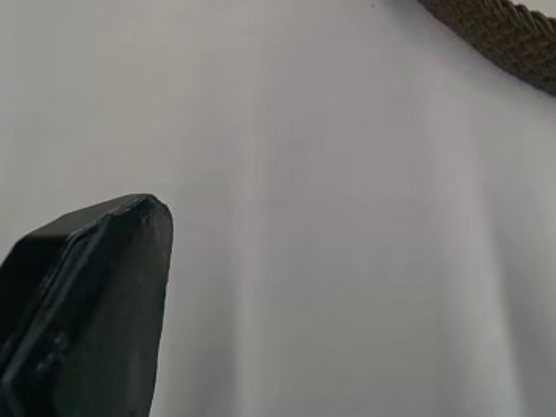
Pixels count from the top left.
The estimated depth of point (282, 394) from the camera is 0.16 metres.
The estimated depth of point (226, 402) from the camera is 0.17 metres.
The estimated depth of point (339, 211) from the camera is 0.18 metres.
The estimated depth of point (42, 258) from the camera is 0.07 metres.
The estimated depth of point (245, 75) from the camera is 0.21 metres.
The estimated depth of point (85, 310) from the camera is 0.07 metres.
